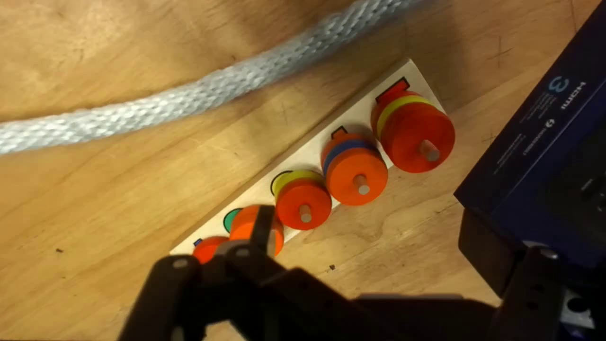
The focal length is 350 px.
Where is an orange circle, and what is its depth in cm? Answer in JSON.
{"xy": [358, 161], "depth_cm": 20.3}
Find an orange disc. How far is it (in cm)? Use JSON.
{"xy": [304, 202], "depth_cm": 22.4}
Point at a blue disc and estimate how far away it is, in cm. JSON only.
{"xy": [352, 143], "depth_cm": 21.1}
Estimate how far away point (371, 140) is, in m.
0.227
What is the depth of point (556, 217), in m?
0.201
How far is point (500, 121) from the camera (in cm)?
24.5
